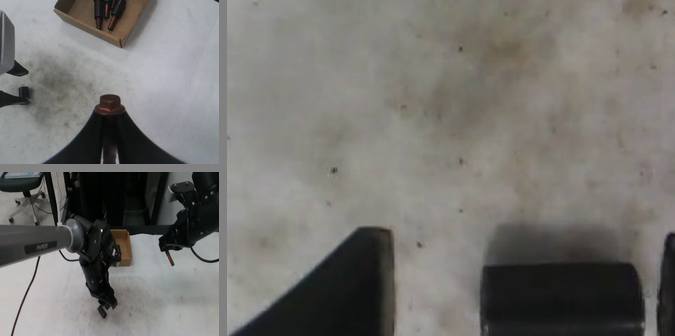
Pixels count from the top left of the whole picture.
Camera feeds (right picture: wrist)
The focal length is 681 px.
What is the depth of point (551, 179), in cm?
15.5
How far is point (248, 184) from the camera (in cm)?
14.9
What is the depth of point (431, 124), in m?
0.151
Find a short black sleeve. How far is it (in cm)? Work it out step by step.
Pixel: (562, 306)
Endpoints: (480, 308), (643, 303)
Size in the image = √((643 - 480)² + (308 - 303)²) = 163 px
Physical size ≈ 3.4 cm
Distance = focal length · physical size / size in the image = 681 · 3.4 / 163 = 14.2 cm
